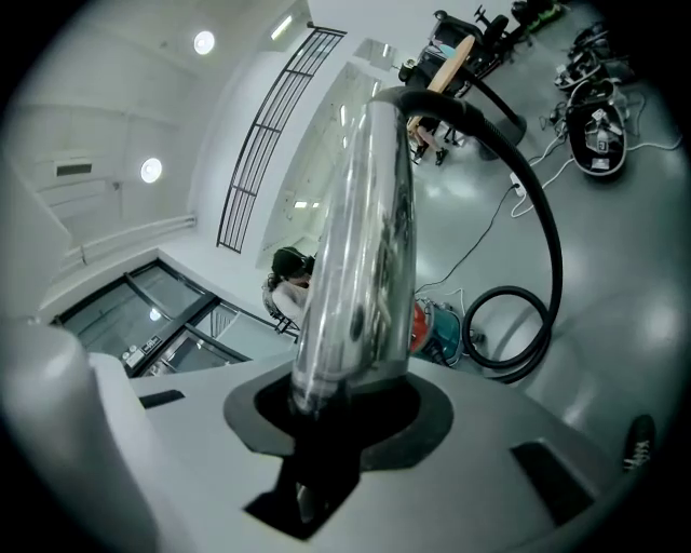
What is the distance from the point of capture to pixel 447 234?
1.32m

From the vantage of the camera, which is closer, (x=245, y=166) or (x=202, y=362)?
(x=202, y=362)

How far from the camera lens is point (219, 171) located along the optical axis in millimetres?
3133

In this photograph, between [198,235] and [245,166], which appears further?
[198,235]

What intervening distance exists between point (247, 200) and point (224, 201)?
72.8 centimetres

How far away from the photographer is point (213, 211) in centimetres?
353.2

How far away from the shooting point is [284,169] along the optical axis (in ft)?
10.01

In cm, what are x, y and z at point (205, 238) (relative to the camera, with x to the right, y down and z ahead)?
(-384.1, -93.1, 380.2)

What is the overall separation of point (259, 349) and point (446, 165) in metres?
4.11

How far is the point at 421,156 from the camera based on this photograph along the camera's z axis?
2917 mm

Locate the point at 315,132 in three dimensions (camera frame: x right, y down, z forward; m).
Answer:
(-0.602, -3.278, 3.152)

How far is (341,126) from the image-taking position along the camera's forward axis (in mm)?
4564

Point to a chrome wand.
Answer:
(361, 216)

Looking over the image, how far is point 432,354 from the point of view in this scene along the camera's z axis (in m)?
0.64

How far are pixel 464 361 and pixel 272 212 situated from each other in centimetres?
402.9

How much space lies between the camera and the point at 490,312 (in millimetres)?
682

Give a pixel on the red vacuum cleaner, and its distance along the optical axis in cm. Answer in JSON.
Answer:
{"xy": [433, 328], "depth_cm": 68.1}

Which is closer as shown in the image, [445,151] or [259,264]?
[445,151]

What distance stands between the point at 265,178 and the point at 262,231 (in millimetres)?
1219
